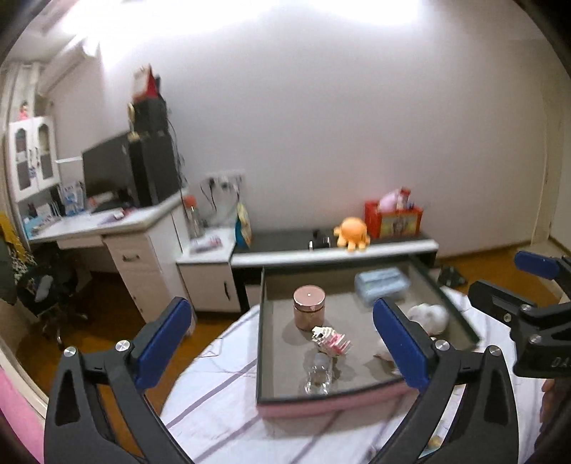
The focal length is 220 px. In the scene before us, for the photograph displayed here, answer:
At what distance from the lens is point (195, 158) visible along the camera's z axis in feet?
3.904

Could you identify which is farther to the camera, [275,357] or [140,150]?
[140,150]

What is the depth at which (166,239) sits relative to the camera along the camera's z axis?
0.976 metres

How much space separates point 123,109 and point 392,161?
1.806 metres

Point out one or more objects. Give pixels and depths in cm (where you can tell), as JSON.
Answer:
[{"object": "pink-lidded jar", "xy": [309, 307], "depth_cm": 28.0}, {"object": "low cabinet", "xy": [332, 250], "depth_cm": 109.3}, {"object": "clear glass bottle", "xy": [319, 375]}, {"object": "blue lidded box", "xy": [380, 286], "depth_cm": 32.9}, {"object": "monitor", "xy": [107, 171], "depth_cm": 103.7}]

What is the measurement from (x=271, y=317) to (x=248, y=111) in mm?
1122

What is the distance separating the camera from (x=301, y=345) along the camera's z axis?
0.904ft

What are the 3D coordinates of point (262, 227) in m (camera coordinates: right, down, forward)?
(-0.108, -0.044, 1.373)

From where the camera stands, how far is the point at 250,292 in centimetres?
112.5

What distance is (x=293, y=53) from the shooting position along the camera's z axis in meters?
0.924

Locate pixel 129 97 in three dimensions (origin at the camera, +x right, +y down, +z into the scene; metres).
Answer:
(-1.003, -0.918, 0.989)

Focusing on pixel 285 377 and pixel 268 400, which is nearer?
pixel 268 400

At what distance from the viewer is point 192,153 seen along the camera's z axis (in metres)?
1.176

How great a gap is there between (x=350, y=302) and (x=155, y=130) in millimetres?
1151

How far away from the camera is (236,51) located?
91.7 centimetres

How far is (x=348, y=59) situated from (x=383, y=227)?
101.6 centimetres

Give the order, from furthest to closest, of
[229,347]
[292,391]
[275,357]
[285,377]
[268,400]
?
[229,347]
[275,357]
[285,377]
[292,391]
[268,400]

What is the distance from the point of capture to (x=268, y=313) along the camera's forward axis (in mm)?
330
